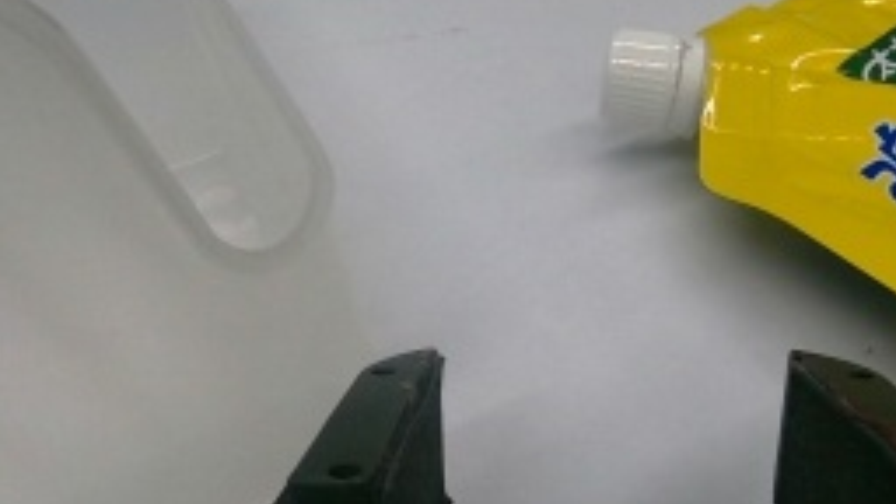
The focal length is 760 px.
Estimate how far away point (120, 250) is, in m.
0.15
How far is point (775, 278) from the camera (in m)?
0.15
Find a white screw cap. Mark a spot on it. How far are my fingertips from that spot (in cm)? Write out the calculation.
Where the fingertips would meet: pixel (608, 411), depth ≈ 11.2 cm
White screw cap: pixel (656, 68), depth ≈ 16.0 cm
Ahead = object depth - fingertip depth = 16.0 - 11.2 = 4.8 cm
Right of the fingertips ≈ 1.5 cm
Down from the fingertips ≈ -7.0 cm
Total distance = √(ahead² + right² + down²) = √(4.8² + 1.5² + (-7.0)²) = 8.6 cm
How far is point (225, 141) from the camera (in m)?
0.20
